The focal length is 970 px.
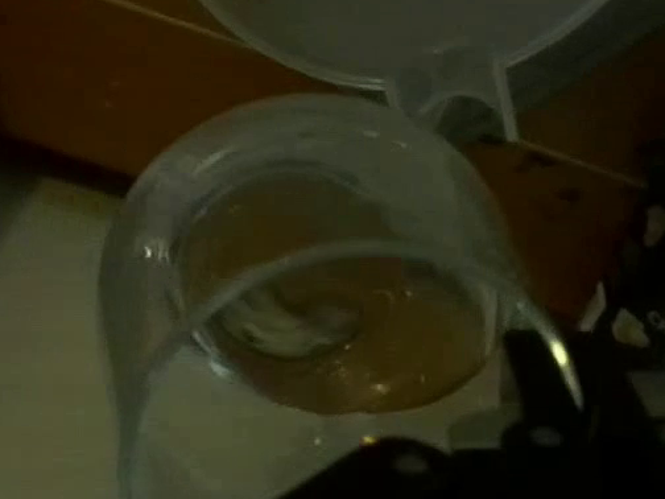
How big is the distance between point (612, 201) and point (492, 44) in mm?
196

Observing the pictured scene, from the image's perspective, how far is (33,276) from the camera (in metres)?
0.440

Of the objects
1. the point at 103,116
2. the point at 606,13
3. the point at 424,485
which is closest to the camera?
the point at 424,485

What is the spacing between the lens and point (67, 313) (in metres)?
0.432

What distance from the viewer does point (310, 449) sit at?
0.650 ft

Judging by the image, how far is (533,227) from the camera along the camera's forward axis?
47.3 cm

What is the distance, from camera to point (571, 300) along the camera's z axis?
0.495 m

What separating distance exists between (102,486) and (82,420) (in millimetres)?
31

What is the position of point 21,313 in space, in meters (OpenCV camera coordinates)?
(-0.133, 0.028, 0.423)

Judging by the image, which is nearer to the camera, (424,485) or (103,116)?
(424,485)

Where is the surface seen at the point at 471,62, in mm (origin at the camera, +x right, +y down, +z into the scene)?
(41, -54, 282)

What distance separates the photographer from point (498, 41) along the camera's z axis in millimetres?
280

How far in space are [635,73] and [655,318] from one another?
0.367 ft

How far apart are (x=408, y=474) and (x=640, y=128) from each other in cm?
34.3

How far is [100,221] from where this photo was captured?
0.478 m

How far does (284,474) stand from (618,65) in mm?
275

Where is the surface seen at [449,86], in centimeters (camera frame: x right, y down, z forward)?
(3.5, -4.8, 28.5)

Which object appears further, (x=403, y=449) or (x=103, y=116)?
(x=103, y=116)

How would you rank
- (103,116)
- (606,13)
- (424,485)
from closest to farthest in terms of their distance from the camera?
1. (424,485)
2. (606,13)
3. (103,116)

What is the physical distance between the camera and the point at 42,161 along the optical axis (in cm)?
48.8

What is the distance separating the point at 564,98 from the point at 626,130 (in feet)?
0.109

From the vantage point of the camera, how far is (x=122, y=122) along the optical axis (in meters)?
0.452
